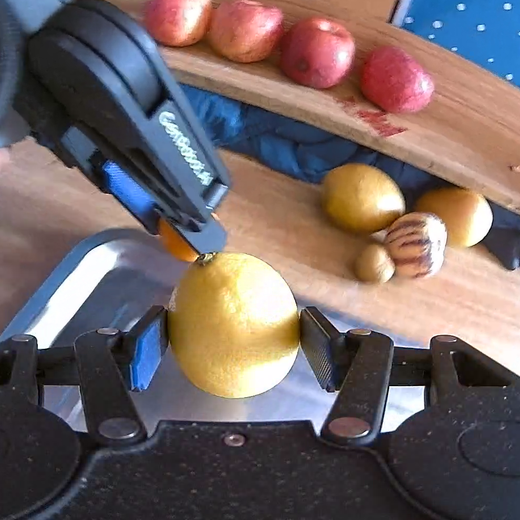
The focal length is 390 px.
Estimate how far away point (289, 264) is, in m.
0.27
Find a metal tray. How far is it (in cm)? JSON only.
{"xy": [62, 279], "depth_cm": 20.5}
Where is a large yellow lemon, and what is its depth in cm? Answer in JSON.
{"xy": [234, 324], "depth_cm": 12.0}
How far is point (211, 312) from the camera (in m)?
0.12
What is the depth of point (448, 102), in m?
0.34
